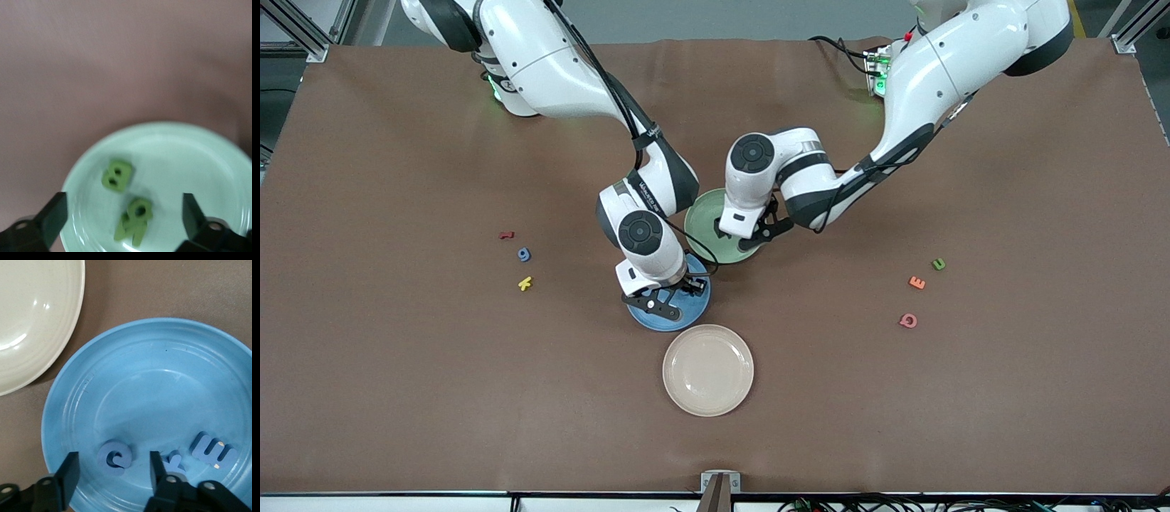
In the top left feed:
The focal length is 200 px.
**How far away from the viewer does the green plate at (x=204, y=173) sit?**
The camera is 19.5 cm from the green plate at (x=204, y=173).

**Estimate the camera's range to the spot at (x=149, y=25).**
Somewhere near 17.9 cm.

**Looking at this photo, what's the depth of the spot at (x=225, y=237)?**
I'd say 9.5 cm.

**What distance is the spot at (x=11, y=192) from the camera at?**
Close to 22.6 cm.

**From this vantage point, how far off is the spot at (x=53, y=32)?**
About 18.9 cm.

